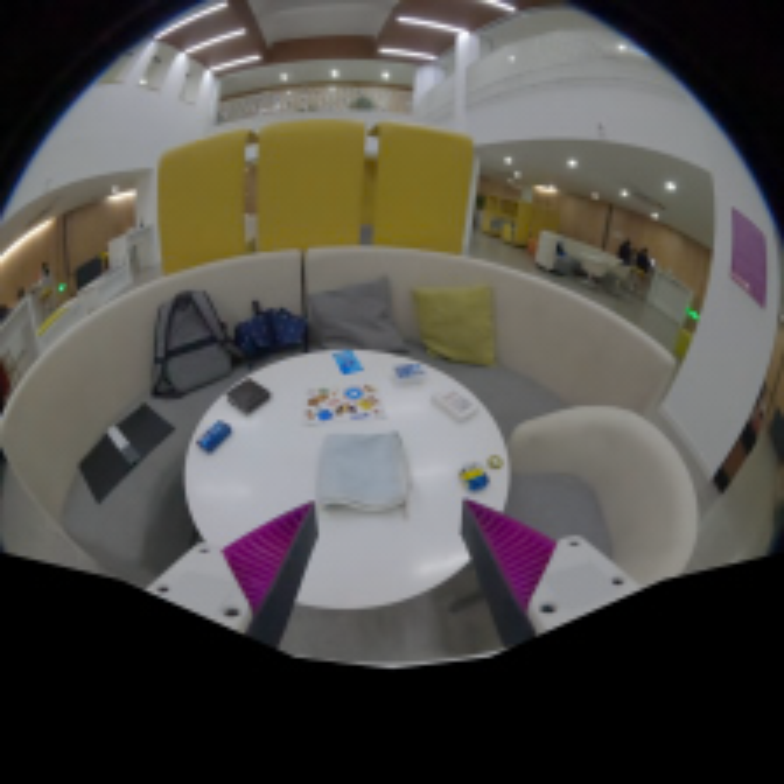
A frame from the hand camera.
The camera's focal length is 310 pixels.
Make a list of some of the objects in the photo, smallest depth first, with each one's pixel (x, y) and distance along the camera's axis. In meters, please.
- blue and yellow object: [474, 477], 0.637 m
- light blue folded cloth: [355, 470], 0.651 m
- blue case: [211, 439], 0.663 m
- black wallet: [246, 397], 0.795 m
- white box: [453, 404], 0.833 m
- sticker sheet: [344, 404], 0.837 m
- blue and white box: [404, 372], 0.915 m
- blue card: [348, 362], 1.002 m
- gray backpack: [194, 351], 1.183 m
- dark blue bag: [264, 334], 1.345 m
- gray pillow: [348, 316], 1.452 m
- yellow green pillow: [456, 323], 1.476 m

